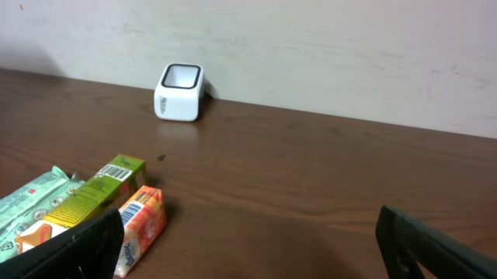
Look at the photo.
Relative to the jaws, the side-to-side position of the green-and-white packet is 0.225 m to the left.
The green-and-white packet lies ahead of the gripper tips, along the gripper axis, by 0.138 m.
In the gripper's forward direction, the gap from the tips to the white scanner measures 0.403 m.
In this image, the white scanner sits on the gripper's left.
